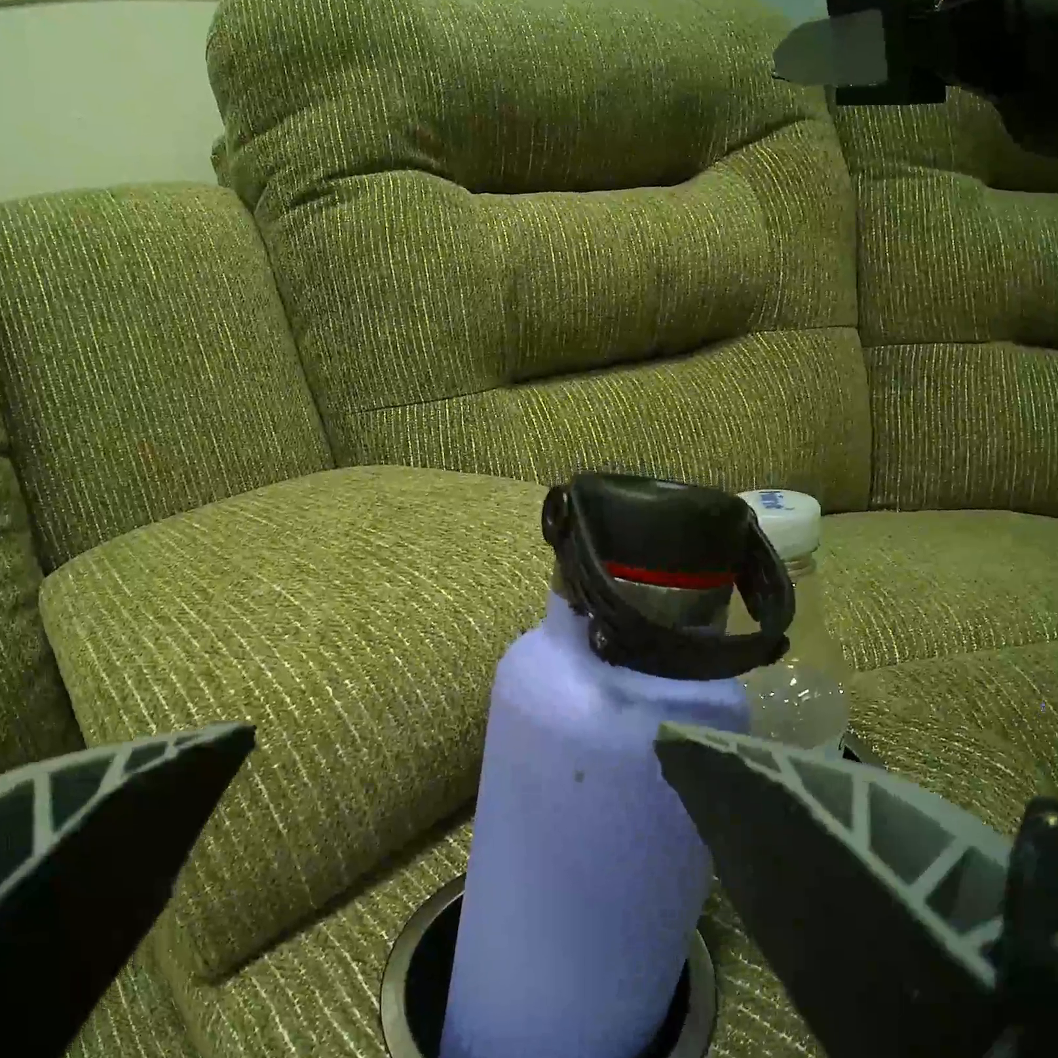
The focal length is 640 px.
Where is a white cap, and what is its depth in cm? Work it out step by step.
Pixel: (787, 515)
Edge pixels: (773, 489), (813, 551)
Span in the image = √((813 - 773)² + (551 - 489)²) = 74 px
Real span ≈ 2.6 cm
Depth = focal length · real span / span in the image = 640 · 2.6 / 74 = 22.5 cm
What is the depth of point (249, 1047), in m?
0.19
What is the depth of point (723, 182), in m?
0.67
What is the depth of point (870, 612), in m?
0.47
